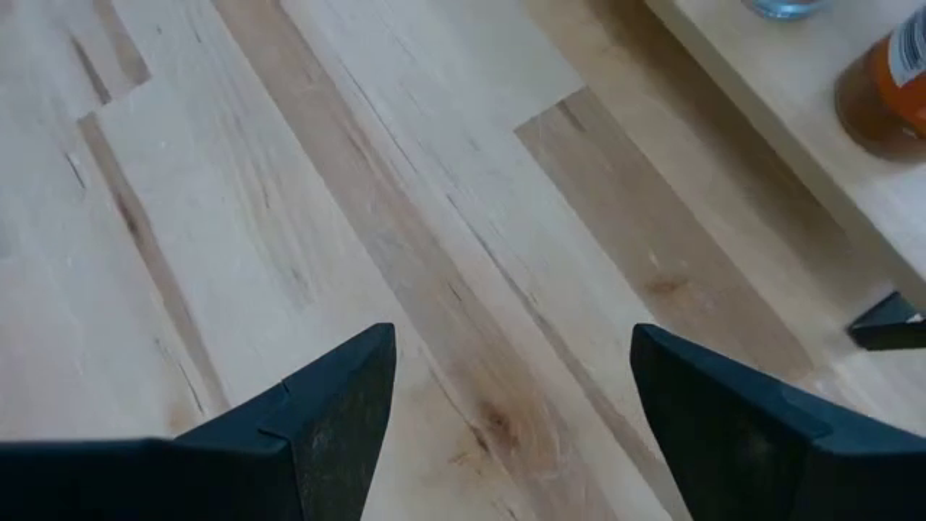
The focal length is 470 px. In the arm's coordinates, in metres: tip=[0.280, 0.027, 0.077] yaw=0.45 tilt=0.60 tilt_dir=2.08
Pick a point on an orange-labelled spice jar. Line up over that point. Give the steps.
Orange-labelled spice jar: at (883, 81)
Going straight down, the gripper lands at: (507, 358)
Gap right in the image ≈ 0.122 m
Gap up in the image ≈ 0.085 m
Image right, in the arm's axes = (cos(yaw), sin(yaw)) = (cos(0.45), sin(0.45)) = (0.900, 0.435)
Image up, in the arm's axes = (-sin(yaw), cos(yaw)) = (-0.435, 0.900)
Move = gap right × image right + gap up × image up = 0.122 × (0.900, 0.435) + 0.085 × (-0.435, 0.900) = (0.073, 0.130) m
Target = tip + move = (0.280, 0.027) + (0.073, 0.130) = (0.353, 0.157) m
Length of the move = √(0.073² + 0.130²) = 0.149 m
Lined up before moving (within 0.02 m)? 0.149 ≥ 0.02, so no
